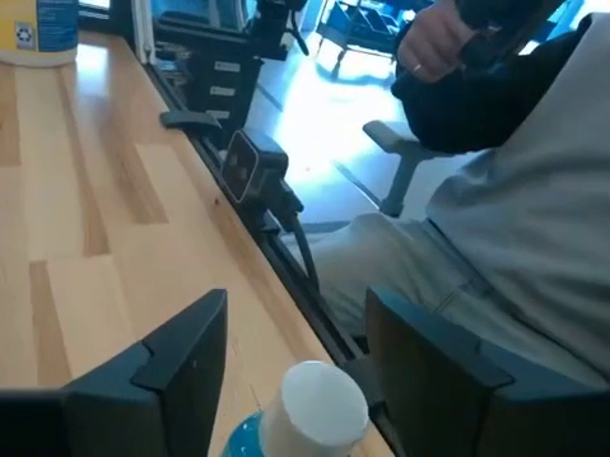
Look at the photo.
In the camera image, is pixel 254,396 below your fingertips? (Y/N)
Y
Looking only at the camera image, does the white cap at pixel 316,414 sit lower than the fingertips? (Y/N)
Y
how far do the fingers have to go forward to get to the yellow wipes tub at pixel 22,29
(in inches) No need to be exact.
14
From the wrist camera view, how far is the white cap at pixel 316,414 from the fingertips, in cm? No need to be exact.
3
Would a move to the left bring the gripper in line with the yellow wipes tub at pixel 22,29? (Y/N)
Y
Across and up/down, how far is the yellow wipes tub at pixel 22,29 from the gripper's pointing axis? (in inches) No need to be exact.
10 left / 4 up
